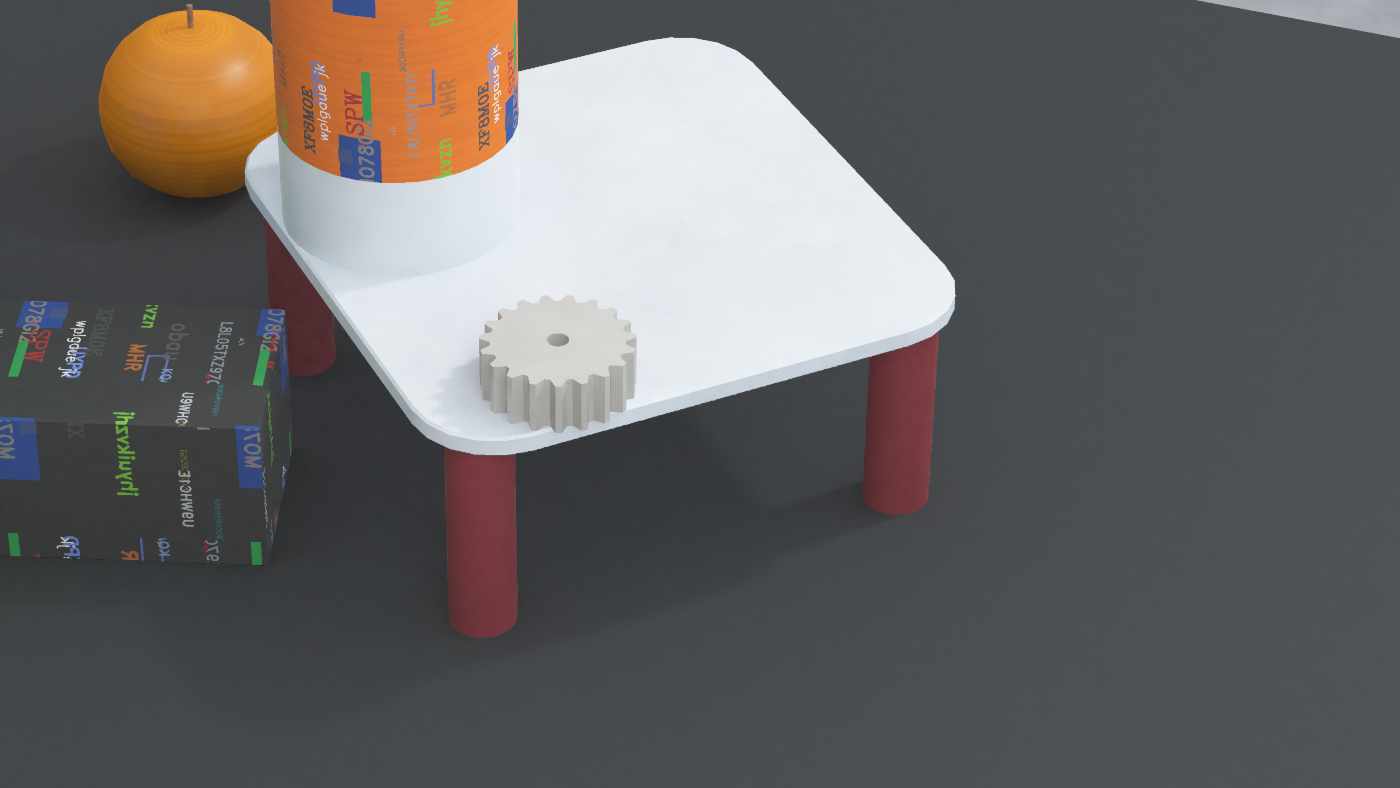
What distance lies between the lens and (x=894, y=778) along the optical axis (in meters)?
1.337

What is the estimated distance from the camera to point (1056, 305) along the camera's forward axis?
61.70 inches

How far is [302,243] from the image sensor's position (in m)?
1.424

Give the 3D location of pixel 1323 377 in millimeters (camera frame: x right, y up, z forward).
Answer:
(244, 6, 1530)

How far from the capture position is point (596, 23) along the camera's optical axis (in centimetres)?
173.9

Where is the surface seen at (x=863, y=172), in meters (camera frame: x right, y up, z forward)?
(0.069, 0.093, 1.644)

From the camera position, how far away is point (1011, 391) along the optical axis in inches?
59.82

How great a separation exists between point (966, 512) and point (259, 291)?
0.309 m

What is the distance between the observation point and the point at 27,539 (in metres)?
1.421

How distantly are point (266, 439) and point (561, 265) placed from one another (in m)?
0.124

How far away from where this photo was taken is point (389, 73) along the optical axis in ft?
4.468

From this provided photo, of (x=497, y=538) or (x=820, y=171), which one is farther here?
(x=820, y=171)

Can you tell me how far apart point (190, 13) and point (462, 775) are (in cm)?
39.9

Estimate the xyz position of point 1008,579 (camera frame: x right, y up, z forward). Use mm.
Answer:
(113, -68, 1425)

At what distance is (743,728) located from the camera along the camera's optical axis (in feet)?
4.450

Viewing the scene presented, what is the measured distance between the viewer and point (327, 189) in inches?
55.06

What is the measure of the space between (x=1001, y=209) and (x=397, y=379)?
35.6 cm

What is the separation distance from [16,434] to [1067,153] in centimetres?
49.4

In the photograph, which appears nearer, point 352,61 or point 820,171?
point 352,61

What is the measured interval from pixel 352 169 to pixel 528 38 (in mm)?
351
